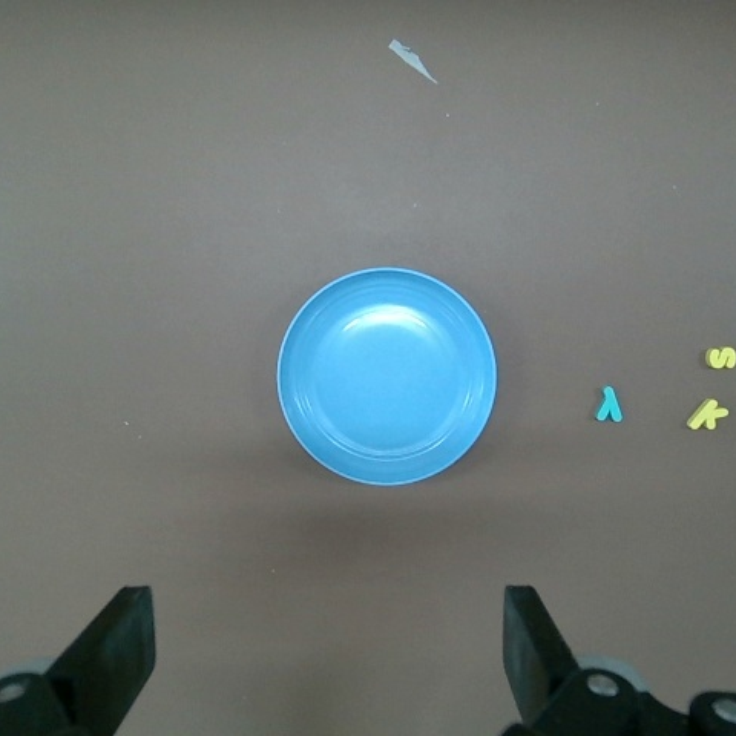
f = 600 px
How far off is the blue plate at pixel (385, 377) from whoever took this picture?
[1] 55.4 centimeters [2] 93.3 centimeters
[1]
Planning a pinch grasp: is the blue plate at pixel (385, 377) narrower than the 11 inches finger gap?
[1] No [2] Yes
[2]
